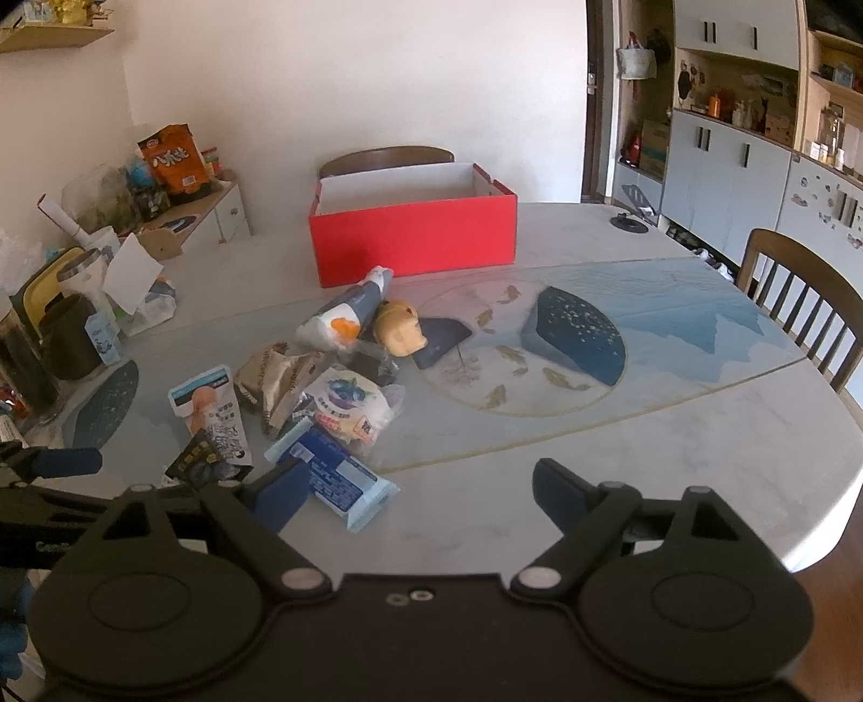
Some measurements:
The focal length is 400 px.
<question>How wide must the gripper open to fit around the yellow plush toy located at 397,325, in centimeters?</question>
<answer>Close to 4.4 cm.</answer>
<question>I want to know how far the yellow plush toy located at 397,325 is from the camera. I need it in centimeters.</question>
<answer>36.6 cm from the camera.</answer>
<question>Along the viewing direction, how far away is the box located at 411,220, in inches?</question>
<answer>Somewhere near 18.3 in.</answer>
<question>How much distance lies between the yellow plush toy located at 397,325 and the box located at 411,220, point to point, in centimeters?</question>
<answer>Around 17.1 cm.</answer>
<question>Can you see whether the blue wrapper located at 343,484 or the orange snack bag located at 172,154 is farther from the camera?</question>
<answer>That would be the orange snack bag.</answer>
